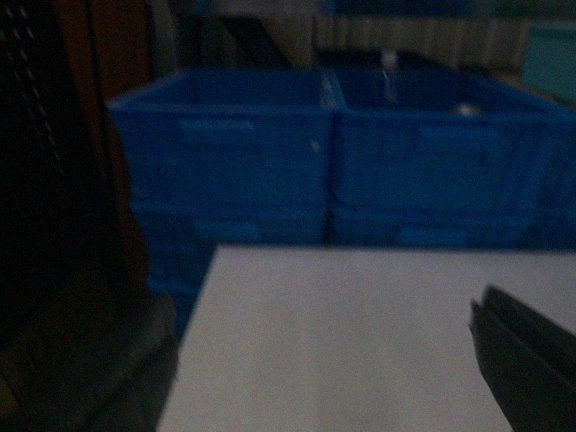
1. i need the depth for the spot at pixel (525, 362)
8.2cm
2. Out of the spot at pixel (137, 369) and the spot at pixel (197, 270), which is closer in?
the spot at pixel (137, 369)
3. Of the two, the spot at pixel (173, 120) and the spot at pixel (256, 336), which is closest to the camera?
the spot at pixel (256, 336)
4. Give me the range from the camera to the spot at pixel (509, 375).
8.8cm
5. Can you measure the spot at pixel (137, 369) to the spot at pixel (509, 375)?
8.7cm
